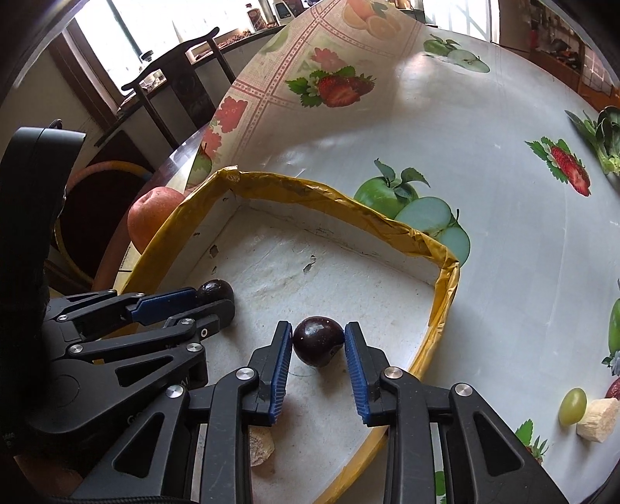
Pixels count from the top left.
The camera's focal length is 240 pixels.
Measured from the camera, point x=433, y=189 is 15 cm away.
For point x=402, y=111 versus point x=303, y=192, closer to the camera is point x=303, y=192.
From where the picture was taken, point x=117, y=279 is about 28 cm away.
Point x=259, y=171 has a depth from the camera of 21 cm.
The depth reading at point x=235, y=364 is 15 cm.
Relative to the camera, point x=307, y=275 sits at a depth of 16 cm.
